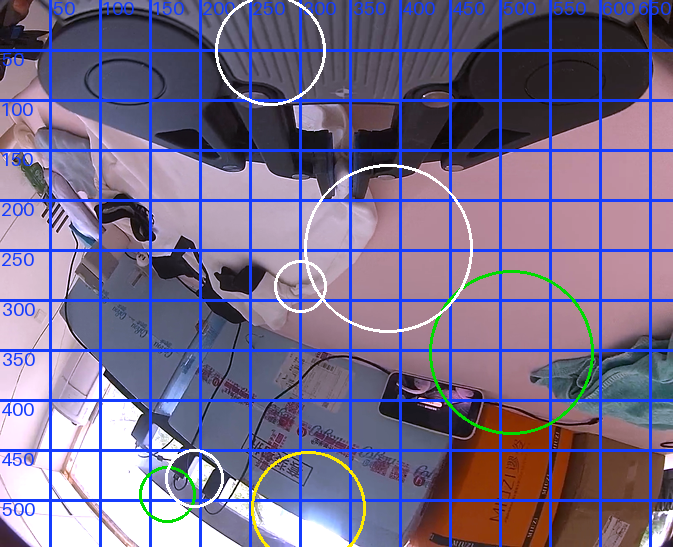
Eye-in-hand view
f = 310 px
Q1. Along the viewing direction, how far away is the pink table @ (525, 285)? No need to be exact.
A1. ~19cm

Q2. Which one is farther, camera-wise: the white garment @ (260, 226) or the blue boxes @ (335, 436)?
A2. the blue boxes

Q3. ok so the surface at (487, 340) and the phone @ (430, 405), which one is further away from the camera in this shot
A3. the phone @ (430, 405)

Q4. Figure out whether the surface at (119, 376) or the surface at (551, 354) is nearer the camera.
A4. the surface at (551, 354)

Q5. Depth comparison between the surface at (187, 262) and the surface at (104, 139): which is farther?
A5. the surface at (187, 262)

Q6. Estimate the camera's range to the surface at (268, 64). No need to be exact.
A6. ~5cm

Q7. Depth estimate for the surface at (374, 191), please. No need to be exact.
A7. ~19cm

